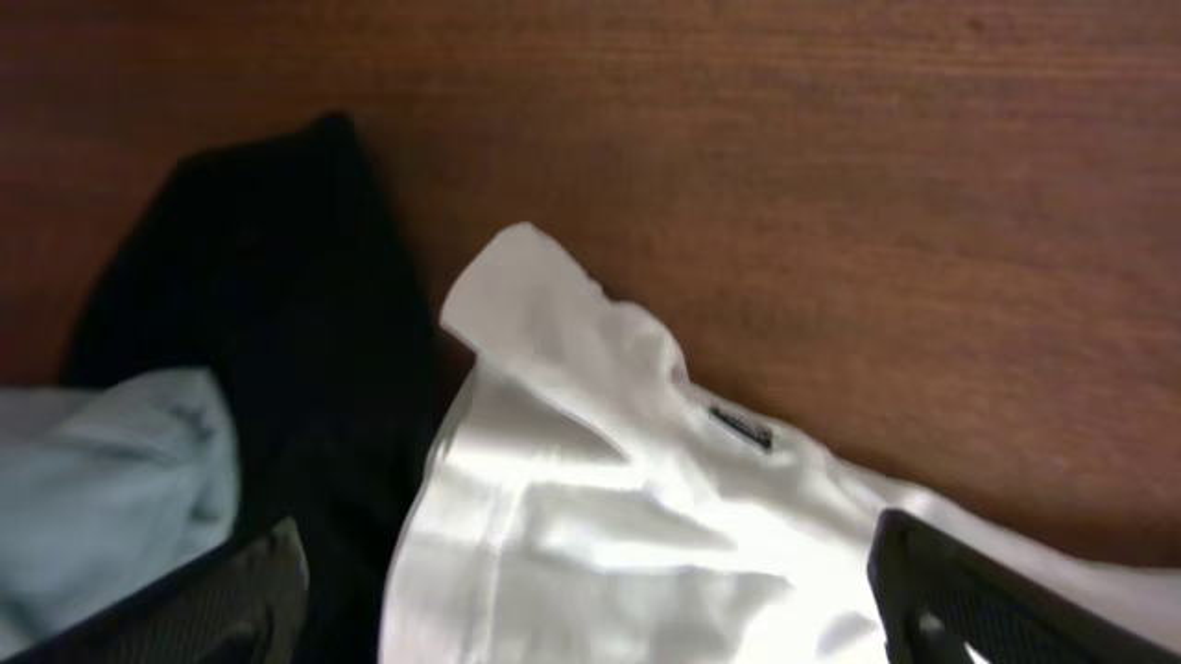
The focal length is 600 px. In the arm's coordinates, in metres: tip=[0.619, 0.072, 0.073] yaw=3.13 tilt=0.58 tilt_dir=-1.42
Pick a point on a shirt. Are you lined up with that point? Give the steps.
Shirt: at (609, 537)
Going straight down, the gripper lands at: (612, 492)
Offset right in the image: about 0.000 m
Offset up in the image: about -0.012 m
Image right, in the arm's axes = (cos(yaw), sin(yaw)) = (cos(3.13), sin(3.13)) = (-1.000, 0.012)
Image up, in the arm's axes = (-sin(yaw), cos(yaw)) = (-0.012, -1.000)
Move = offset right * image right + offset up * image up = 0.000 * (-1.000, 0.012) + (-0.012) * (-0.012, -1.000) = (0.000, 0.012) m
Goal = tip + move = (0.619, 0.072) + (0.000, 0.012) = (0.619, 0.084) m
Distance to move = sqrt(0.000^2 + 0.012^2) = 0.012 m
Lined up (within 0.02 m)? 0.012 < 0.02, so yes
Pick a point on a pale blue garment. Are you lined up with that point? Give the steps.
Pale blue garment: at (111, 482)
Going straight down, the gripper lands at: (612, 492)
Offset right in the image: about -0.112 m
Offset up in the image: about 0.003 m
Image right, in the arm's axes = (cos(yaw), sin(yaw)) = (cos(3.13), sin(3.13)) = (-1.000, 0.012)
Image up, in the arm's axes = (-sin(yaw), cos(yaw)) = (-0.012, -1.000)
Move = offset right * image right + offset up * image up = -0.112 * (-1.000, 0.012) + 0.003 * (-0.012, -1.000) = (0.112, -0.004) m
Goal = tip + move = (0.619, 0.072) + (0.112, -0.004) = (0.731, 0.068) m
Distance to move = sqrt(0.112^2 + (-0.004)^2) = 0.112 m
Lined up (within 0.02 m)? 0.112 >= 0.02, so no
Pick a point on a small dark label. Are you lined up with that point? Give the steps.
Small dark label: at (739, 428)
Going straight down, the gripper lands at: (612, 492)
Offset right in the image: about 0.033 m
Offset up in the image: about 0.016 m
Image right, in the arm's axes = (cos(yaw), sin(yaw)) = (cos(3.13), sin(3.13)) = (-1.000, 0.012)
Image up, in the arm's axes = (-sin(yaw), cos(yaw)) = (-0.012, -1.000)
Move = offset right * image right + offset up * image up = 0.033 * (-1.000, 0.012) + 0.016 * (-0.012, -1.000) = (-0.033, -0.016) m
Goal = tip + move = (0.619, 0.072) + (-0.033, -0.016) = (0.586, 0.056) m
Distance to move = sqrt((-0.033)^2 + (-0.016)^2) = 0.037 m
Lined up (within 0.02 m)? 0.037 >= 0.02, so no
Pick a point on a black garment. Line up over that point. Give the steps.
Black garment: at (261, 314)
Going straight down, the gripper lands at: (612, 492)
Offset right in the image: about -0.095 m
Offset up in the image: about 0.045 m
Image right, in the arm's axes = (cos(yaw), sin(yaw)) = (cos(3.13), sin(3.13)) = (-1.000, 0.012)
Image up, in the arm's axes = (-sin(yaw), cos(yaw)) = (-0.012, -1.000)
Move = offset right * image right + offset up * image up = -0.095 * (-1.000, 0.012) + 0.045 * (-0.012, -1.000) = (0.094, -0.046) m
Goal = tip + move = (0.619, 0.072) + (0.094, -0.046) = (0.713, 0.026) m
Distance to move = sqrt(0.094^2 + (-0.046)^2) = 0.105 m
Lined up before moving (within 0.02 m)? 0.105 >= 0.02, so no
